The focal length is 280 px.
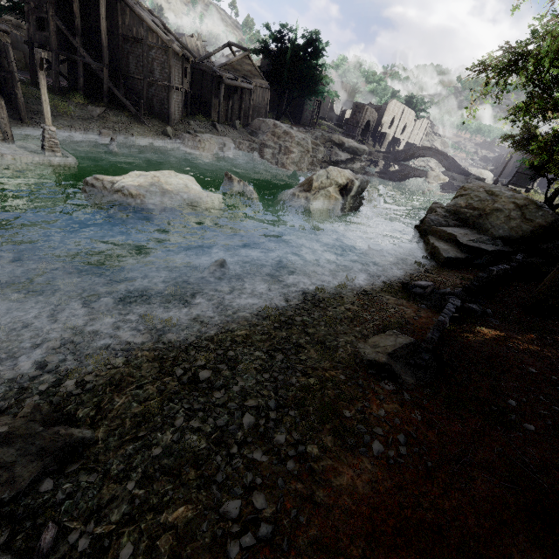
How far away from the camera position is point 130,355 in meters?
5.90

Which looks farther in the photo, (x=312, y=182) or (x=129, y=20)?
(x=129, y=20)

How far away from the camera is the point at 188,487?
11.9 ft

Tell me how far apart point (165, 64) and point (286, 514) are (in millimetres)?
34650

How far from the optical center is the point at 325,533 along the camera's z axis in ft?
10.6

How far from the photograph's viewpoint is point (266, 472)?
384cm

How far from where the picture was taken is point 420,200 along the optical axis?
30.7 m

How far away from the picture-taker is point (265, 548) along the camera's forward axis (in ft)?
10.0

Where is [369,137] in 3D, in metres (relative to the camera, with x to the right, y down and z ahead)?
(20.39, -32.01, 63.03)

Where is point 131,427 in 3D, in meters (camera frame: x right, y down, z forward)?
(-2.33, 2.33, 4.39)

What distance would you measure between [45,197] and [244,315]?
13201 millimetres

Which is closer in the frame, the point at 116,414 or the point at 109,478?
the point at 109,478

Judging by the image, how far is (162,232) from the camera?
13.2m

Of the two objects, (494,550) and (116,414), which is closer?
(494,550)

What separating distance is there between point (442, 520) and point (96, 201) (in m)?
16.2

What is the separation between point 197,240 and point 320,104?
2133 inches

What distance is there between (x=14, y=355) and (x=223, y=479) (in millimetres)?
5135

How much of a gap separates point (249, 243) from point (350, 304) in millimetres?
6918

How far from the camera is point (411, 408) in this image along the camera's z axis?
495cm

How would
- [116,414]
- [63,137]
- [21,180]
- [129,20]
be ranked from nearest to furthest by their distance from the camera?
[116,414], [21,180], [63,137], [129,20]

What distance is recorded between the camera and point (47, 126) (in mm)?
15945

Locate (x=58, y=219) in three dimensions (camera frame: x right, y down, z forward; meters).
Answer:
(-9.72, -2.64, 12.32)

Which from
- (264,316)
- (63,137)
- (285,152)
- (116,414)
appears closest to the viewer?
(116,414)
